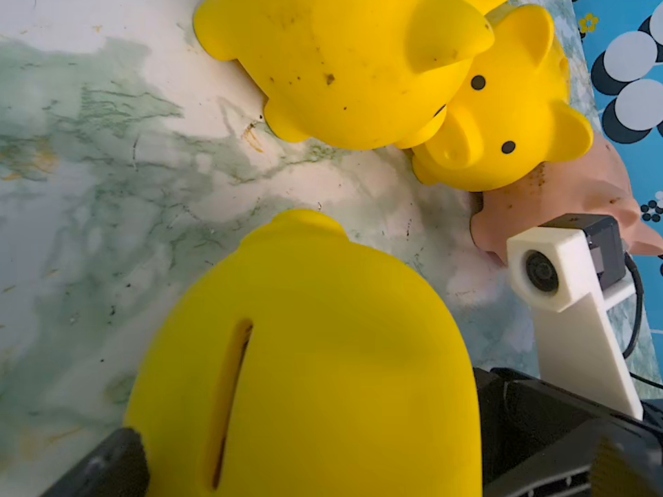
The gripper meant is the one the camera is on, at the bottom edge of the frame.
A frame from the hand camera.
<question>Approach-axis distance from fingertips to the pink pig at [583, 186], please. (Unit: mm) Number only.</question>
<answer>205</answer>
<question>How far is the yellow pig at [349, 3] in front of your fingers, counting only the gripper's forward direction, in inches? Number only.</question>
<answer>4.4</answer>
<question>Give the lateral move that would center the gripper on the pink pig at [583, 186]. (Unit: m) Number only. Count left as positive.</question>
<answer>-0.144</answer>
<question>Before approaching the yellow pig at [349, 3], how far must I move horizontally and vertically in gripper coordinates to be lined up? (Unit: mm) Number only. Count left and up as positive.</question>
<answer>4, 70</answer>
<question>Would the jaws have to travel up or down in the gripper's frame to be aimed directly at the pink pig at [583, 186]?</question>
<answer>down</answer>
